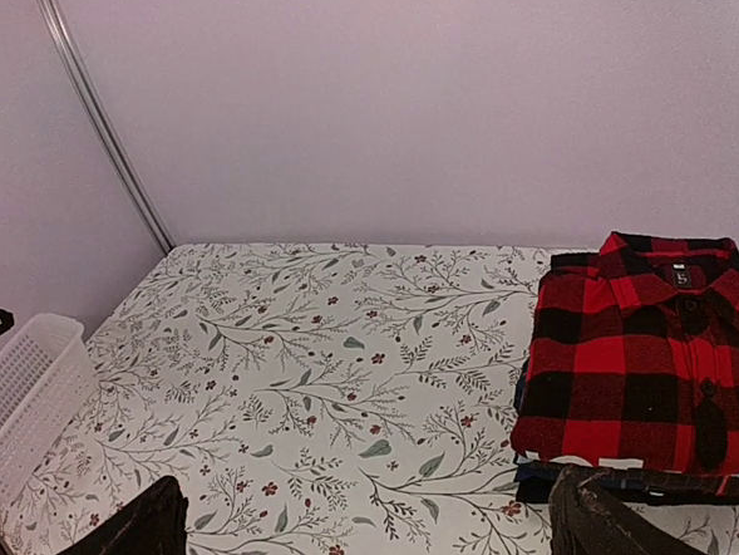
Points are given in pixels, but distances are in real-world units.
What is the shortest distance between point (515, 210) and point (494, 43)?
24.0 centimetres

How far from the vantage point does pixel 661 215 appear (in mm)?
496

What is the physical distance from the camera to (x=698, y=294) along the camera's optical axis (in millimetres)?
274

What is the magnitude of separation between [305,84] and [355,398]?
1.441 ft

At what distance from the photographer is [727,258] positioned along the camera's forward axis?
295 millimetres

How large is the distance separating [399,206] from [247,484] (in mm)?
453

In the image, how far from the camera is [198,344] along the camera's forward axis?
24.49 inches

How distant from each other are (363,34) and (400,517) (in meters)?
0.56

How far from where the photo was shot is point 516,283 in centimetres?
54.8

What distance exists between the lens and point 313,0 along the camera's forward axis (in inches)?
19.20

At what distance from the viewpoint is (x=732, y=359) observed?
21.9cm

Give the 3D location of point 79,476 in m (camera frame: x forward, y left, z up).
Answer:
(0.461, 0.407, -0.279)

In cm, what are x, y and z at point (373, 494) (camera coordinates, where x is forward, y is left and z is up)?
(37.5, -0.4, -20.7)

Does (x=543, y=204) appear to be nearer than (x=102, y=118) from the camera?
Yes

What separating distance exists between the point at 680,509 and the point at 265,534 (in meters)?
0.39

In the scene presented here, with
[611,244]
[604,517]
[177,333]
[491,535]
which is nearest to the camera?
[604,517]

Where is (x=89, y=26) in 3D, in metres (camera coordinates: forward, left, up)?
(0.619, 0.549, 0.497)

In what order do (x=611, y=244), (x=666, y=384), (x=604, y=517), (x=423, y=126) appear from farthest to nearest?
(x=423, y=126) > (x=611, y=244) > (x=666, y=384) > (x=604, y=517)

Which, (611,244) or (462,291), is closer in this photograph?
(611,244)

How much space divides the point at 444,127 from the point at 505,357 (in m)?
0.31

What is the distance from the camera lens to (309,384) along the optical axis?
0.51 meters

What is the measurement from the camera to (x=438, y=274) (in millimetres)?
605
